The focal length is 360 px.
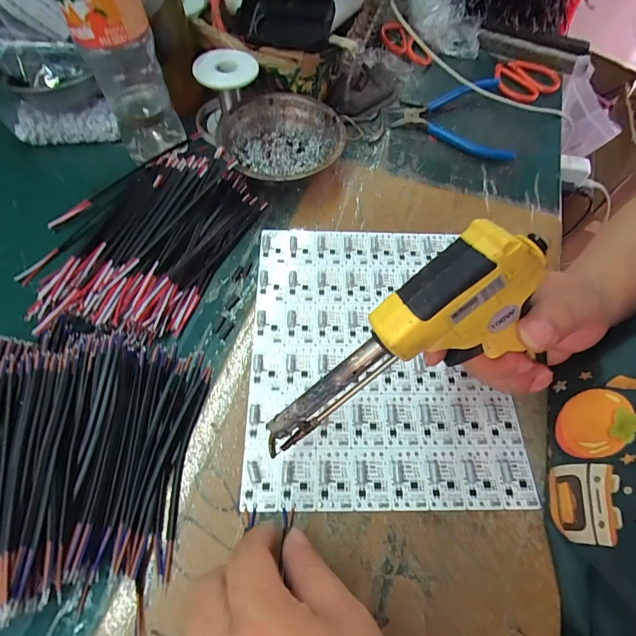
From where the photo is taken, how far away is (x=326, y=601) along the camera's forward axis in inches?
6.67

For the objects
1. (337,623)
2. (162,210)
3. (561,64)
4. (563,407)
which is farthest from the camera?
(561,64)

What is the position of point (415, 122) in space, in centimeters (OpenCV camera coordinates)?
(11.4, -22.8, 42.6)

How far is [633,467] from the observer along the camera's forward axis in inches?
7.89

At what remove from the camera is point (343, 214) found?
0.369m

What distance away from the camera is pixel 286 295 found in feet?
1.052

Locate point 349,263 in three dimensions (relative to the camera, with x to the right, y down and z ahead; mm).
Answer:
(30, -50, 339)

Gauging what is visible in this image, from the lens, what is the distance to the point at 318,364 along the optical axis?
0.288 metres

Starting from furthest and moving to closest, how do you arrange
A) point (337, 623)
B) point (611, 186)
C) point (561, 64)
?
point (611, 186) > point (561, 64) > point (337, 623)

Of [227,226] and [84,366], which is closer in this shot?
[84,366]

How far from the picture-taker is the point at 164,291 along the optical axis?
0.989ft

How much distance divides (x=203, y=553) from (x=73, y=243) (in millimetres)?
293

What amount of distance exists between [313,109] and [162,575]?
0.431 metres

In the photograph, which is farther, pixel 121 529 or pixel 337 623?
pixel 121 529

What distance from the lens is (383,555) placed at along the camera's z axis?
234mm

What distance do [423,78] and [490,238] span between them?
408 mm

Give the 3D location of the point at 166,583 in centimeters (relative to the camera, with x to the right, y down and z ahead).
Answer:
(-9.2, 16.2, 22.2)

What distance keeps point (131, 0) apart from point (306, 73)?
6.80 inches

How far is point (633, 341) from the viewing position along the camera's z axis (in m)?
0.260

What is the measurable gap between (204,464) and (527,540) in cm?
22.2

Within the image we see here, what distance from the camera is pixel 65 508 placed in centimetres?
21.8

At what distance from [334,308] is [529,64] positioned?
46.0cm
